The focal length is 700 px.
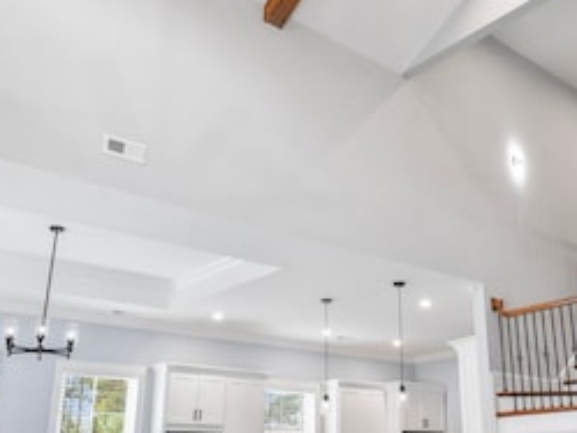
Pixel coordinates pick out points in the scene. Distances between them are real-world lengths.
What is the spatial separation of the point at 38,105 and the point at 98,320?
4148 mm

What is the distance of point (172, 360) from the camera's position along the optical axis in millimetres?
8559

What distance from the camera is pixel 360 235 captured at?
5581mm

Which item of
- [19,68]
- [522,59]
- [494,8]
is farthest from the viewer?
[522,59]

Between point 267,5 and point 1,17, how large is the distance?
2003 mm

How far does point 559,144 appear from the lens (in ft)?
26.5

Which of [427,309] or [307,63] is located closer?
[307,63]

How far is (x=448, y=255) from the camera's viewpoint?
6.20 metres

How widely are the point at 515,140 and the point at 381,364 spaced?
4472 mm

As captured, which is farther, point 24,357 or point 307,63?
point 24,357

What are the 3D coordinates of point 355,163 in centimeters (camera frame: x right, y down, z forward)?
(58, -44, 581)

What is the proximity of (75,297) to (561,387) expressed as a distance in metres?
4.93

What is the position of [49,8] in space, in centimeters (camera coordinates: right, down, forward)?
(-146, -131, 469)

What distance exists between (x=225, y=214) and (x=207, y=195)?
7.1 inches

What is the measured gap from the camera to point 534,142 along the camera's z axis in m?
7.70

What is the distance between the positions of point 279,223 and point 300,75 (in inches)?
52.1

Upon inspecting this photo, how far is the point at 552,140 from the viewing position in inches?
314

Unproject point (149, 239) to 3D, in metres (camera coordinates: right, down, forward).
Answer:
(-1.08, 0.19, 5.83)

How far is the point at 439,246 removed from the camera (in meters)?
6.14

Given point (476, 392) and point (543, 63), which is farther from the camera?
point (543, 63)

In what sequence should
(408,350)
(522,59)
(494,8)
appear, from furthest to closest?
1. (408,350)
2. (522,59)
3. (494,8)

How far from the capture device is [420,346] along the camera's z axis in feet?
31.5

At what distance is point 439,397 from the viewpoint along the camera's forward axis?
10017 millimetres
